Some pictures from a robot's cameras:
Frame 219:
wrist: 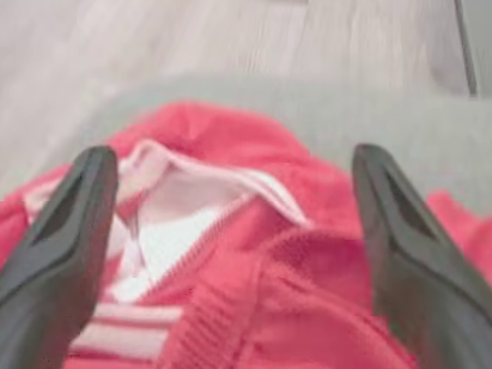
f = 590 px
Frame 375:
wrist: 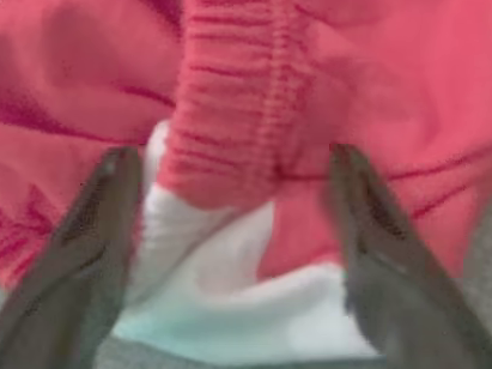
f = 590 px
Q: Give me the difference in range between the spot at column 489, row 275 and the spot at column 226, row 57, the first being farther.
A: 2.1 cm
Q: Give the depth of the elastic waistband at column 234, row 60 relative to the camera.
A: 9.0 cm
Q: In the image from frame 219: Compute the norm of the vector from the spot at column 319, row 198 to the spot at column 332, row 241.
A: 4.8 cm
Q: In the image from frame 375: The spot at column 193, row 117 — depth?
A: 9.0 cm
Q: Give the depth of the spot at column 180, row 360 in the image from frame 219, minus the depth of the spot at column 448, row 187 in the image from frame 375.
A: 5.1 cm
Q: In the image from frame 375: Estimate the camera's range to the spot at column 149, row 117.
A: 10.3 cm
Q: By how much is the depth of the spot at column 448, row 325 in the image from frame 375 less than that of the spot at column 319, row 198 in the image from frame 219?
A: 18.5 cm
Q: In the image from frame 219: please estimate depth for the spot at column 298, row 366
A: 16.0 cm
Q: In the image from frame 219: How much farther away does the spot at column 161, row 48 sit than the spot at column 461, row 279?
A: 97.7 cm
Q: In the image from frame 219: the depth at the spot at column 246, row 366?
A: 15.8 cm
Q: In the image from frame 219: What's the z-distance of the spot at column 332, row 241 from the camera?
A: 21.1 cm
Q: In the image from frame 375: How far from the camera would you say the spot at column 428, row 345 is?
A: 7.3 cm
